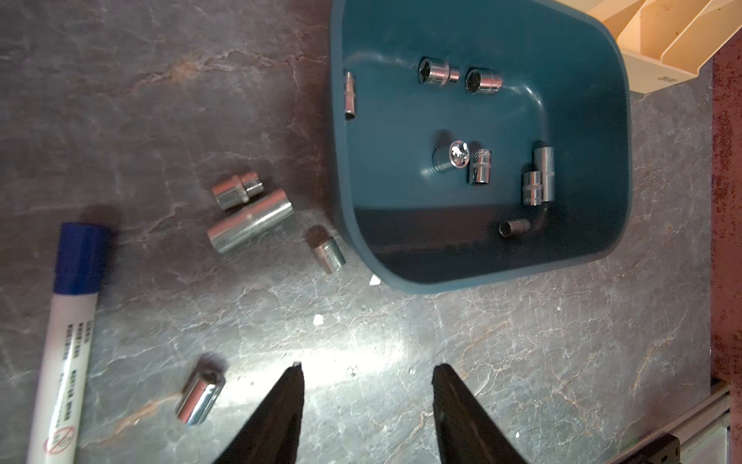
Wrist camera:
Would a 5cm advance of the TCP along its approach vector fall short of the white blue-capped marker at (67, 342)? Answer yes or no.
No
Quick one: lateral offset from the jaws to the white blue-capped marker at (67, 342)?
13.9cm left, roughly.
